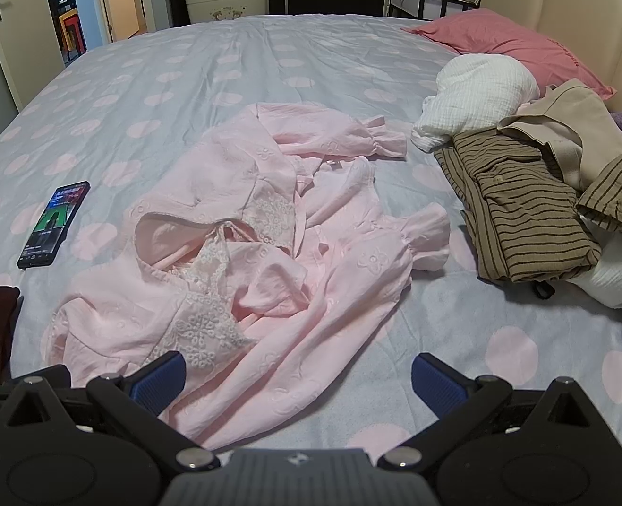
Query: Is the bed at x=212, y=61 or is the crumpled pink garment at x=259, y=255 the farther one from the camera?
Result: the bed
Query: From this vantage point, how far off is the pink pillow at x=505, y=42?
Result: about 82.3cm
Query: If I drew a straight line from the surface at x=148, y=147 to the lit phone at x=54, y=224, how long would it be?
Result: about 21.5cm
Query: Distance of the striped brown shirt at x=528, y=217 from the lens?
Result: about 35.8cm
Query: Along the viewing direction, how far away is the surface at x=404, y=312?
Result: about 35.4cm
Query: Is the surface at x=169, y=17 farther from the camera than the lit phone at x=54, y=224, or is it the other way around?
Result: the surface at x=169, y=17
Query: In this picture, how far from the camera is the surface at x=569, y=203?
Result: about 34.1cm
